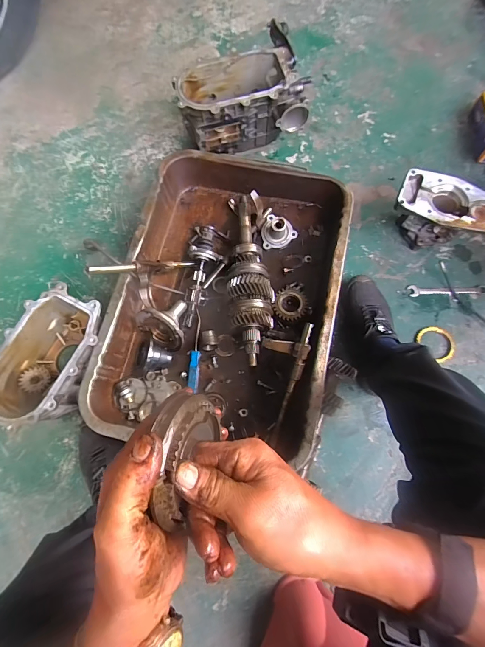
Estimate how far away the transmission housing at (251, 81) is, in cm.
79.7
